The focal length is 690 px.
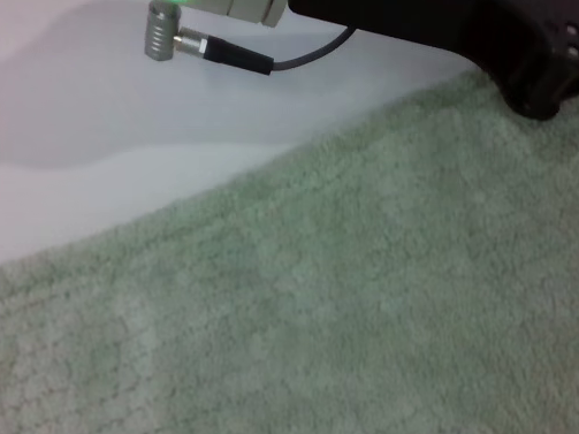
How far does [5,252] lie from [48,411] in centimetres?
6.8

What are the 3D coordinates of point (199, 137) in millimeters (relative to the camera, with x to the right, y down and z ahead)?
(-35, -31, 277)

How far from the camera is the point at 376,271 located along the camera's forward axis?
0.232m

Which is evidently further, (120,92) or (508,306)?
(120,92)

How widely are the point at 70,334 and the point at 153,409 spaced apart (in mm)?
42

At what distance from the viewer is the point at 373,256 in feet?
0.770

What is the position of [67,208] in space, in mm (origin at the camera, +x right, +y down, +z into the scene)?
(-85, -3, 271)

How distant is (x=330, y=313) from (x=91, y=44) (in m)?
0.173

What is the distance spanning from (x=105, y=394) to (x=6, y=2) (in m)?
0.209

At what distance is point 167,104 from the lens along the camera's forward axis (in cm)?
28.9

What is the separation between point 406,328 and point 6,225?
0.158 m

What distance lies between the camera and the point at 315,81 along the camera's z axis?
28.0 cm

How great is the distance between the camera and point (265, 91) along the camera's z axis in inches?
11.12

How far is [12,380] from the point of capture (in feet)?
0.778

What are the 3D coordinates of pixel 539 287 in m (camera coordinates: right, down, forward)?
(0.079, 0.022, 0.219)

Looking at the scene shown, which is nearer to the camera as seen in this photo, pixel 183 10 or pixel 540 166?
pixel 540 166

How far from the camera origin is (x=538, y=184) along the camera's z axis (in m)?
0.236

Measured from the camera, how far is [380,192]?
24.6 cm

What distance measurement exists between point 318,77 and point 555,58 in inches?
4.00

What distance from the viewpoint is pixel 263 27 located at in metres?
0.301
